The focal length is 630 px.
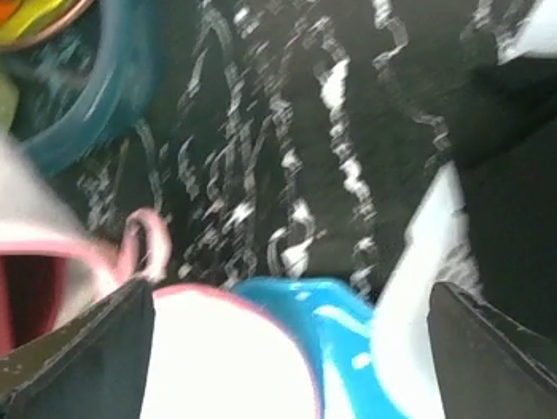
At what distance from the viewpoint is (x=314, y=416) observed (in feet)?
1.151

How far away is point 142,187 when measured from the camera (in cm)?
43.6

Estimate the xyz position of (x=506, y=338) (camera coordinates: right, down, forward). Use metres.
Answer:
(0.038, 0.021, 0.102)

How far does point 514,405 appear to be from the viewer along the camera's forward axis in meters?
0.090

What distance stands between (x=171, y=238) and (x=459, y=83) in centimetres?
21.0

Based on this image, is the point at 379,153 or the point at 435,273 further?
the point at 379,153

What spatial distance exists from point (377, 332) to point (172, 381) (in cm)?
14.1

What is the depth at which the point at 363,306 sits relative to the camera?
34.2 centimetres

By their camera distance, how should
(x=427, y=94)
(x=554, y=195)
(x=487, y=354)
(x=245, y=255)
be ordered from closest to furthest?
(x=487, y=354) → (x=554, y=195) → (x=427, y=94) → (x=245, y=255)

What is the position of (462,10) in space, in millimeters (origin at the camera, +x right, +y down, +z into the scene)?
(106, -115, 357)

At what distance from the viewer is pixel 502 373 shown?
9.5cm

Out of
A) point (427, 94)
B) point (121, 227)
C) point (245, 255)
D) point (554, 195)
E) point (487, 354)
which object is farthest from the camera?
point (121, 227)

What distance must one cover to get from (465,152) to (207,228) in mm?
215

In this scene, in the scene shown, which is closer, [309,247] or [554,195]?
[554,195]

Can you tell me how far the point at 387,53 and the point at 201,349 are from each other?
0.668 feet

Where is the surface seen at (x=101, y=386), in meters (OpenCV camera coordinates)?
(-0.031, 0.031, 0.108)

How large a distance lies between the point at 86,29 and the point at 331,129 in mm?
212

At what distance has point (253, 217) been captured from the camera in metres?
0.400

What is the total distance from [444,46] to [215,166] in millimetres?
162

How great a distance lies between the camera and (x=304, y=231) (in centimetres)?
38.5

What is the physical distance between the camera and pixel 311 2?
0.396 m

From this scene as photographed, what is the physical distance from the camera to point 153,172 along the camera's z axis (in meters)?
0.433
